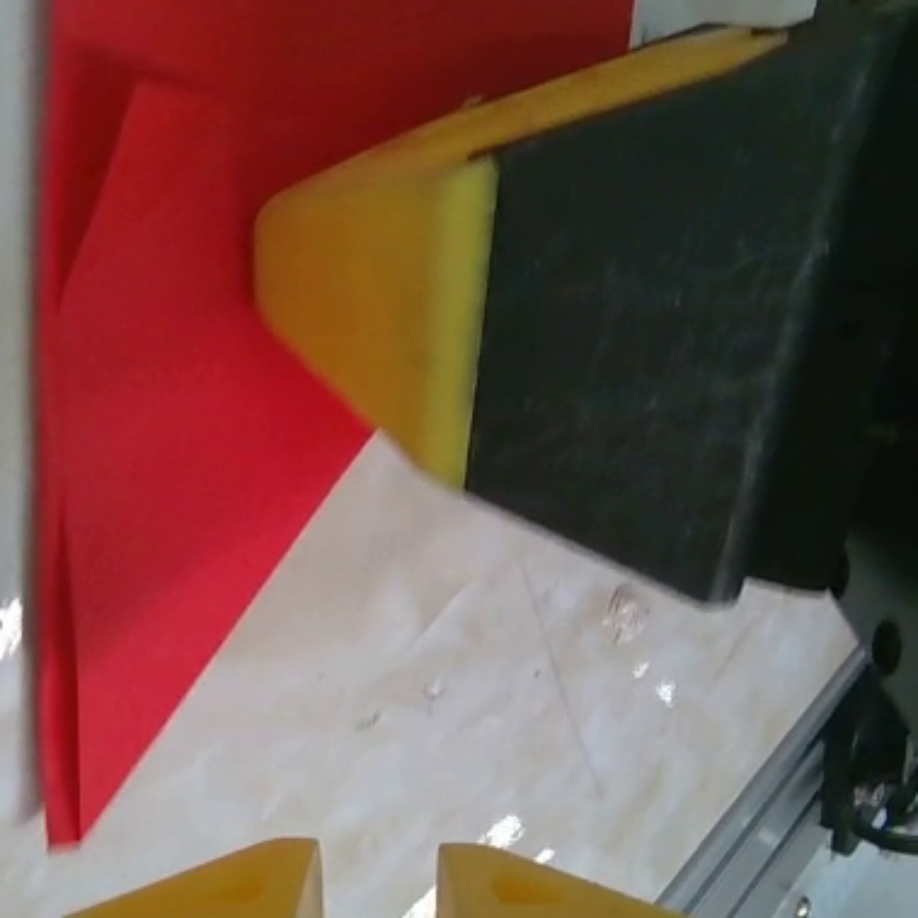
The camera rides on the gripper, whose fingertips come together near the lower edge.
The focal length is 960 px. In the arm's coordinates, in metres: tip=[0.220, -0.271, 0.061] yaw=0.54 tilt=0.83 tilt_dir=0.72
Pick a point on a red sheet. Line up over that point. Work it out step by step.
Red sheet: pixel (214, 71)
Spot straight below the gripper: (116, 720)
Error right in the image ~ 0.020 m
Error up in the image ~ 0.079 m
Image right, in the arm's axes = (cos(yaw), sin(yaw)) = (cos(0.54), sin(0.54)) = (0.858, 0.514)
Image up, in the arm's axes = (-sin(yaw), cos(yaw)) = (-0.514, 0.858)
Move = error right * image right + error up * image up = 0.020 * (0.858, 0.514) + 0.079 * (-0.514, 0.858) = (-0.023, 0.078) m
Goal = tip + move = (0.220, -0.271) + (-0.023, 0.078) = (0.197, -0.193) m
Distance to move = sqrt((-0.023)**2 + 0.078**2) = 0.081 m
Lined up before moving (within 0.02 m)? 0.081 >= 0.02, so no
